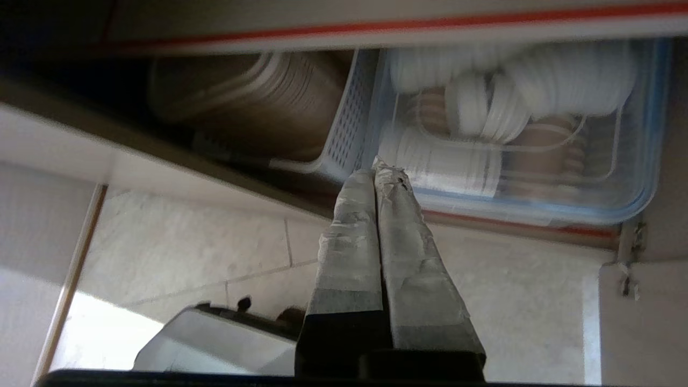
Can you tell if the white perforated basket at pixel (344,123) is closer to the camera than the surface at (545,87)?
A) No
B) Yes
A)
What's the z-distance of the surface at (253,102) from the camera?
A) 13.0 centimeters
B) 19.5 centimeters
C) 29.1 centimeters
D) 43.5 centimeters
D)
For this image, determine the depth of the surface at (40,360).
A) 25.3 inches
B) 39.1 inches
B)
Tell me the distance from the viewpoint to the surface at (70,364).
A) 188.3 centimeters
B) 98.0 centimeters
B)
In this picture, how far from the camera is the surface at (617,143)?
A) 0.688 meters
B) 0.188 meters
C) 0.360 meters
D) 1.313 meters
C)
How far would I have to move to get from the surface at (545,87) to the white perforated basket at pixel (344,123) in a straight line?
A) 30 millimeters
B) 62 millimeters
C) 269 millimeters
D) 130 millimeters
C)
